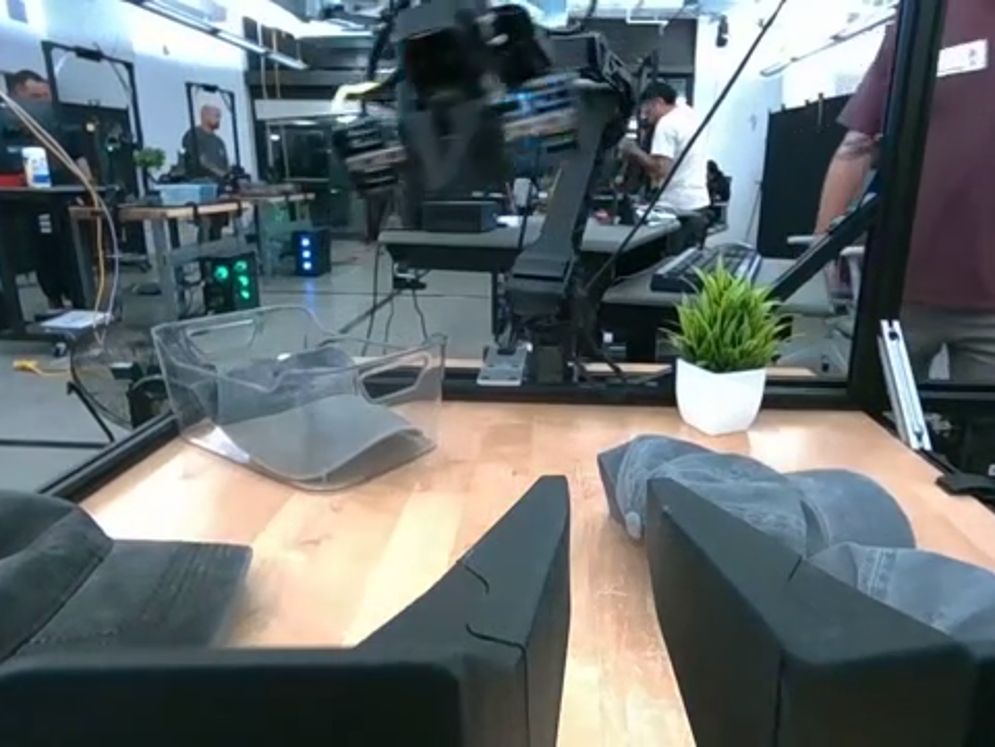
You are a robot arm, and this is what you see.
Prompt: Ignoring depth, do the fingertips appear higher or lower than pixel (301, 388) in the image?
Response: Lower.

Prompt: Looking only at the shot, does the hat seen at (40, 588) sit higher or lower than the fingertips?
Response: Lower.

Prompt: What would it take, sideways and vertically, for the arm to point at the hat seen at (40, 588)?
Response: Left by 26.5 centimetres and down by 16.1 centimetres.

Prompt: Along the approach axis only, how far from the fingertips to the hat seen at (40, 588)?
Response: Around 18.6 centimetres.

